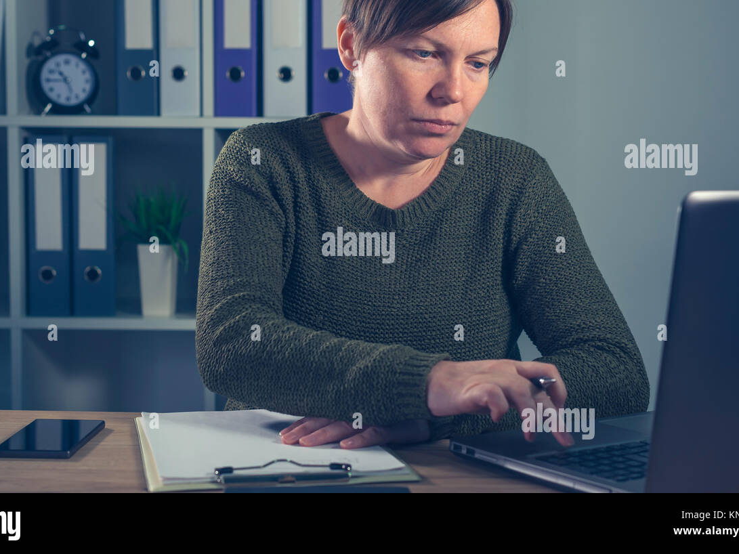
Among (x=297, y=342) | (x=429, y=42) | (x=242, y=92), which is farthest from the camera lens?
(x=242, y=92)

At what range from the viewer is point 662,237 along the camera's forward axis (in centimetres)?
209

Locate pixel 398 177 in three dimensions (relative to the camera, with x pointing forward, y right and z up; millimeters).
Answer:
(1199, 47, 162)

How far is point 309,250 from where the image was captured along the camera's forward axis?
1.14 meters

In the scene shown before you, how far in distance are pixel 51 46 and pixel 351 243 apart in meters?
1.13

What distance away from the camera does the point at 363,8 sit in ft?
3.57

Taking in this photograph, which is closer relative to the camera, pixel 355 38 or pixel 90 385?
pixel 355 38

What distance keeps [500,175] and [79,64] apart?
45.7 inches

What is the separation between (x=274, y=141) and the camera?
46.8 inches

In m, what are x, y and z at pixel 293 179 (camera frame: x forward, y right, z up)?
(1.16, -0.12, 0.15)

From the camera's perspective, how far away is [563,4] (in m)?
2.06

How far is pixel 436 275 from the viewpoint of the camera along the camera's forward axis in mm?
1153

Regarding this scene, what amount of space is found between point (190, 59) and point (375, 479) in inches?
52.5

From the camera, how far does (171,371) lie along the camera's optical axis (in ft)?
7.13

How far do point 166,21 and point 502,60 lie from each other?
94cm

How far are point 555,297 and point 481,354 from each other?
144 millimetres

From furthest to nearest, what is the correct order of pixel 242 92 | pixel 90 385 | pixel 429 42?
pixel 90 385 → pixel 242 92 → pixel 429 42

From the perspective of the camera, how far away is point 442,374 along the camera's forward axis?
78cm

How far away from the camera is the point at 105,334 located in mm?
2135

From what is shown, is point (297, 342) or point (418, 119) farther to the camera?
point (418, 119)

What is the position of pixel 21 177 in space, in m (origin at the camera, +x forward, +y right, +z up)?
(1.75, -0.83, 0.24)

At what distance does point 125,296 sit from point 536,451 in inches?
63.1

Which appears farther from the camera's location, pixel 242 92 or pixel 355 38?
pixel 242 92
